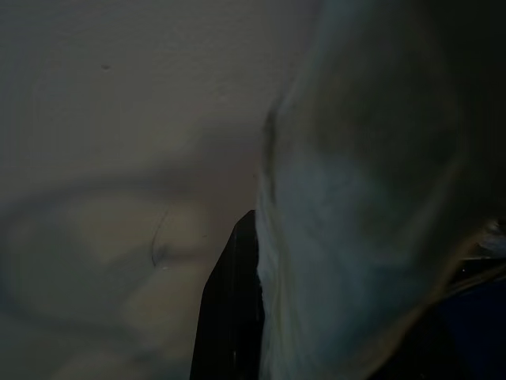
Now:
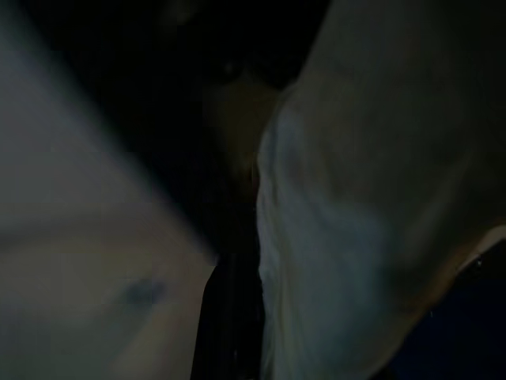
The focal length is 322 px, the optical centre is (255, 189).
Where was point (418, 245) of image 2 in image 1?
on the gripper
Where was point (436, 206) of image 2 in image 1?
on the gripper
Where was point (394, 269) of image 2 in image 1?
on the gripper
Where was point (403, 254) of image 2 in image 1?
on the gripper
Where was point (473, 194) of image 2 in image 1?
on the gripper
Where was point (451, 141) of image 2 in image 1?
on the gripper
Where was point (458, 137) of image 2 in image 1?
on the gripper
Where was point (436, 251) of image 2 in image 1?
on the gripper
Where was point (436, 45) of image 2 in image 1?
on the gripper
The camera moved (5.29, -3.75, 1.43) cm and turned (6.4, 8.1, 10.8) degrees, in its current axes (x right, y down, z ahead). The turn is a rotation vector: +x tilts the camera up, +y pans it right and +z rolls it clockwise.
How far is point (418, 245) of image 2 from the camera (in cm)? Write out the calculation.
Same point in image 1: it moves with the camera, so can't triangulate
Depth ≈ 6.4 cm
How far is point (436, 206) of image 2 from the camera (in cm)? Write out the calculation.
Same point in image 1: it moves with the camera, so can't triangulate
Depth ≈ 6.5 cm
